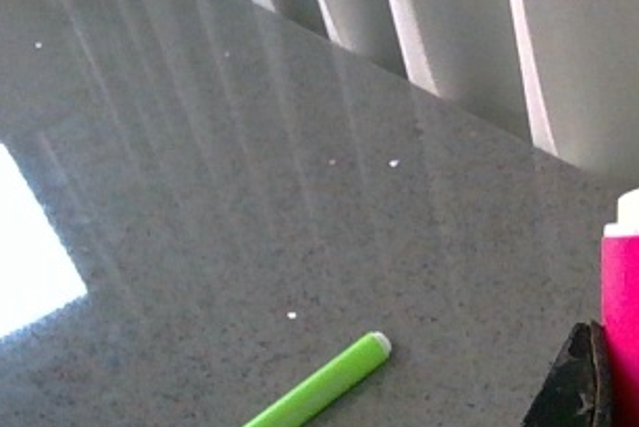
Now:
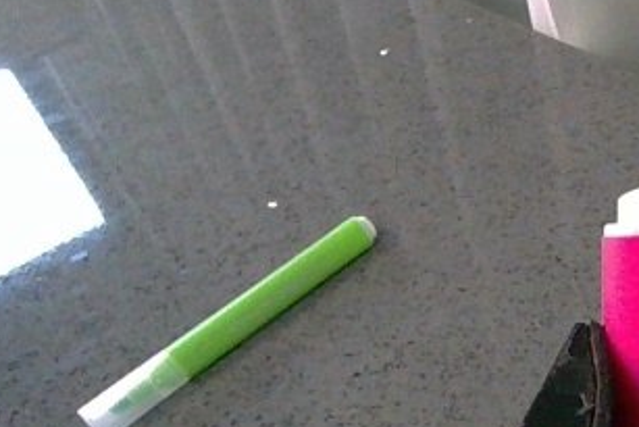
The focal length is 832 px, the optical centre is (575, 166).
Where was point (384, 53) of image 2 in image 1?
[393, 164]
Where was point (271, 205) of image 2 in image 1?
[291, 315]
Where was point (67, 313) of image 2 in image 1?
[100, 419]
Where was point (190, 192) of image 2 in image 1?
[213, 300]
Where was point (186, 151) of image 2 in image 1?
[208, 257]
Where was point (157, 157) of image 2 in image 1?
[180, 263]
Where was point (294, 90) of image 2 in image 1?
[309, 199]
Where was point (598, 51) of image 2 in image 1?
[594, 169]
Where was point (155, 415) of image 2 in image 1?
out of view
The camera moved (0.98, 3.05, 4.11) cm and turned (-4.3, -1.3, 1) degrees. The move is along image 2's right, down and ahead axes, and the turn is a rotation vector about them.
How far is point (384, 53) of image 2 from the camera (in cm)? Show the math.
Same point in image 1: (393, 164)
Lens distortion: small
With the camera's turn undone = (393, 164) rotated by (4.3, 1.3, -1) degrees = (412, 105)
Parallax in y = 105 - 53 = 52 px
Pixels from centre = 105 - 166 = -61 px
Depth = (focal length × move down - pixels from centre × move ahead) / parallax = (832 × 3.05 - (-61) × 4.11) / 52 = (2537.6 - (-250.71)) / 52 = 2788.31 / 52 = 53.6 cm
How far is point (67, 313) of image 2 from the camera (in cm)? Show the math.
Same point in image 1: (100, 419)
Lens distortion: too large to triangulate
Depth by eye ≈ 37.8 cm
